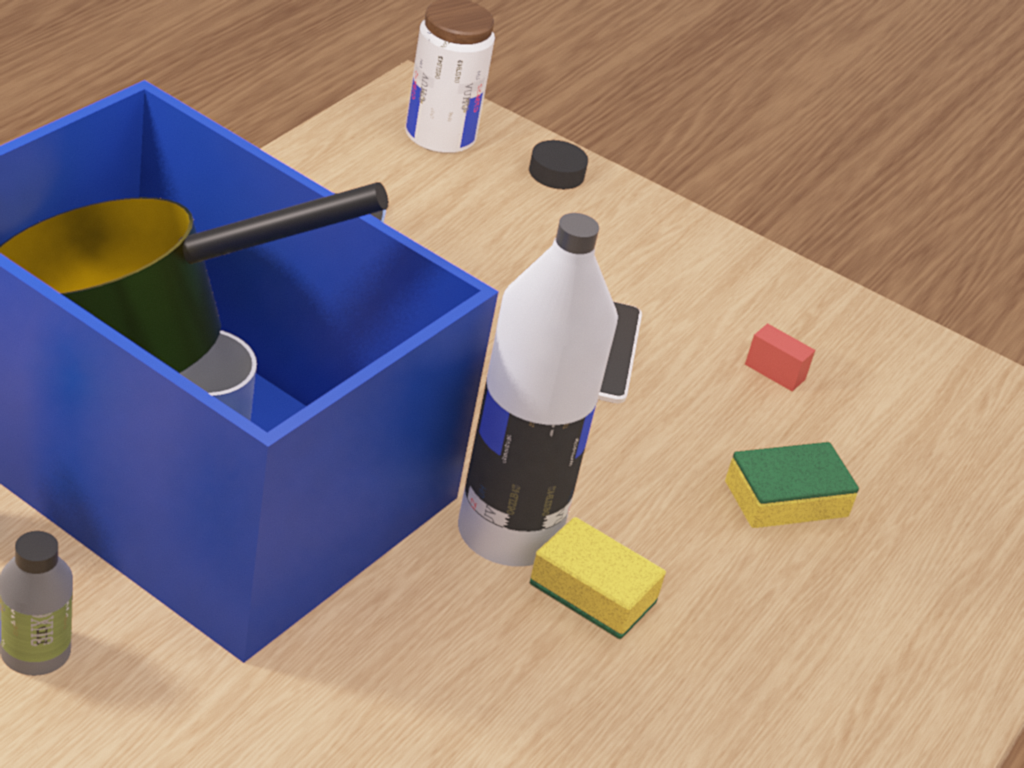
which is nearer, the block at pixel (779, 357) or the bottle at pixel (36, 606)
bottle
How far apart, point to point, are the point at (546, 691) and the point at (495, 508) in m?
0.15
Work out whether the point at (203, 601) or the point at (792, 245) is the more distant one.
point at (792, 245)
